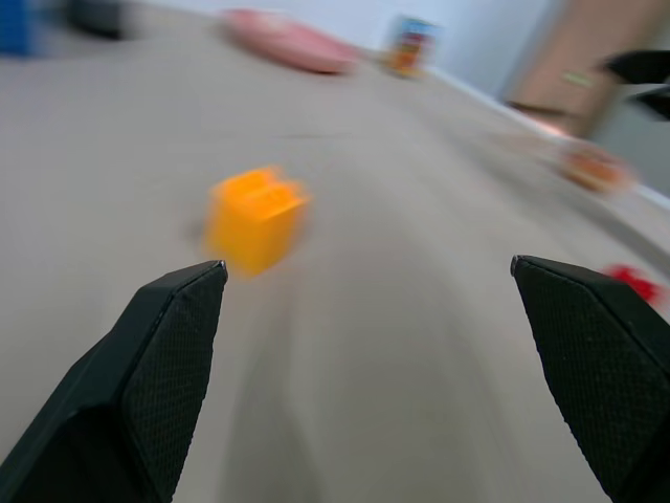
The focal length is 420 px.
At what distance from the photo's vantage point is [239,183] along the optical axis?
0.633 ft

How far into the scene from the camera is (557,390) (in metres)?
0.08

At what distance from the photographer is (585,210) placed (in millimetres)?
464

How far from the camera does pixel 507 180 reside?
45.4cm

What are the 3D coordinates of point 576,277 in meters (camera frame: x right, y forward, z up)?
(0.047, 0.080, -0.005)

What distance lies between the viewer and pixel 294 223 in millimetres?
211

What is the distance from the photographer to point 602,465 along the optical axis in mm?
68

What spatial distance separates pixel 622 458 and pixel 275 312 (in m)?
0.14

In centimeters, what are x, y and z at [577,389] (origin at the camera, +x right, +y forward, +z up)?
(4.5, 7.6, -2.6)

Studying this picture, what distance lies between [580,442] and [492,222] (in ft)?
0.96

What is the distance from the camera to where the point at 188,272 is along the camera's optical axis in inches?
3.50

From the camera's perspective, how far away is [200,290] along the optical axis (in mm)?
85

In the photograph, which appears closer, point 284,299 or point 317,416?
point 317,416

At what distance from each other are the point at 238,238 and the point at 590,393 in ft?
0.52

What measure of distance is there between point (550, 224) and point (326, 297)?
0.923 ft

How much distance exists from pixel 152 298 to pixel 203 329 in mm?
15

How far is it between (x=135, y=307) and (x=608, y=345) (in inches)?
3.16

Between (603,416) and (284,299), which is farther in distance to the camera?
(284,299)

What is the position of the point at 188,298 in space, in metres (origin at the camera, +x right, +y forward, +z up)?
(-0.028, 0.079, -0.009)

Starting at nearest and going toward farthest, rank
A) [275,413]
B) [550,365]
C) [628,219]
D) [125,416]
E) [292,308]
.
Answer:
[125,416]
[550,365]
[275,413]
[292,308]
[628,219]

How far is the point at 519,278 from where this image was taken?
0.10m

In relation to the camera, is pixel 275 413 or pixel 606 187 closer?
pixel 275 413

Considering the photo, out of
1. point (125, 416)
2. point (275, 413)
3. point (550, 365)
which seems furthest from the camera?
point (275, 413)
